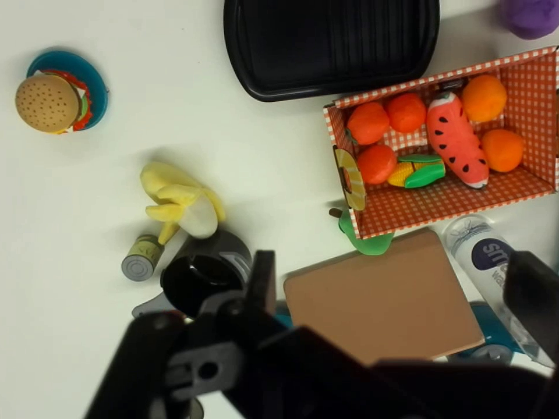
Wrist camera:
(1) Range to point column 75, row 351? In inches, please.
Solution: Looks like 29.6 in.
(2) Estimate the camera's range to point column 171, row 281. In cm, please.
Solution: Approximately 60.9 cm.
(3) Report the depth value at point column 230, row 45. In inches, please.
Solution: Depth: 20.3 in.
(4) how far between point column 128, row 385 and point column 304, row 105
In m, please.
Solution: 0.519 m or so.
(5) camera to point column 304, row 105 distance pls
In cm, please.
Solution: 57.3 cm or so.
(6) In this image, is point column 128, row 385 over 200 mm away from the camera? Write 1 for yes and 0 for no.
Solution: 0
